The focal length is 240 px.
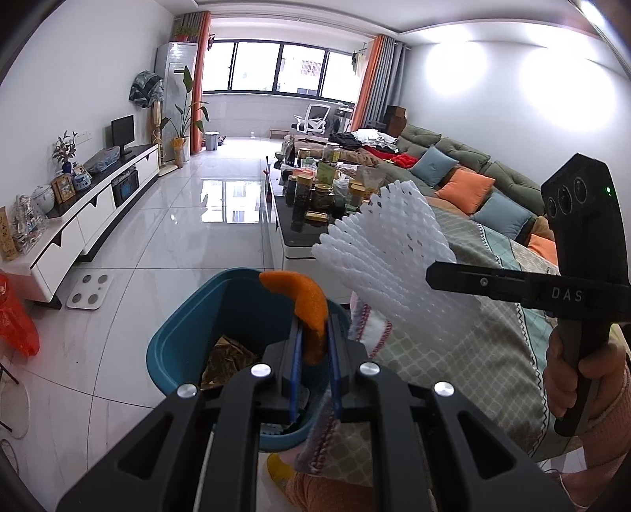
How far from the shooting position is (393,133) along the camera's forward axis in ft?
9.95

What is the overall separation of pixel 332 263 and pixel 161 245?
1569mm

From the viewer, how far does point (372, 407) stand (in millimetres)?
66

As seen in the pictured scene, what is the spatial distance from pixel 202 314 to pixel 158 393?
0.73 m

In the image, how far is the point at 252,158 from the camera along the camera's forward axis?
9.817 feet

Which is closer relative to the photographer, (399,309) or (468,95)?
(399,309)

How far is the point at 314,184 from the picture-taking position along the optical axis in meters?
1.15

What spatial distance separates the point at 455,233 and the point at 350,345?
390mm

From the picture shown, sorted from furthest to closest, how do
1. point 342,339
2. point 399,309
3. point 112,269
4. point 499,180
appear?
point 499,180 > point 112,269 > point 399,309 > point 342,339

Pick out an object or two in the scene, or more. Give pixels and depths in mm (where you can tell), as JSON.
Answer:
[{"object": "orange peel", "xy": [306, 303], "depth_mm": 120}, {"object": "wide window", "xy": [276, 69]}, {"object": "green sofa", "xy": [465, 158], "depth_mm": 1830}, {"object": "white TV cabinet", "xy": [99, 201]}, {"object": "teal bin", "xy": [178, 335], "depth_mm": 237}]

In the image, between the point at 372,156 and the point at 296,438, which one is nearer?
the point at 296,438

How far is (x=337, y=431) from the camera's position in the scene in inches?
4.97

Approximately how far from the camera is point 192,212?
1.71 metres

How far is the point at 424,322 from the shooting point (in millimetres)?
147

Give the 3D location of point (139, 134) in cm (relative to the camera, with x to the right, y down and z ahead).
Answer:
(-203.9, -147.2, 193.2)

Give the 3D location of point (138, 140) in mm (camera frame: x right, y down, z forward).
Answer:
(-2035, -1398, 1950)

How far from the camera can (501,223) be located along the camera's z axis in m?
1.32

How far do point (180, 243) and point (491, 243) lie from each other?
62.22 inches
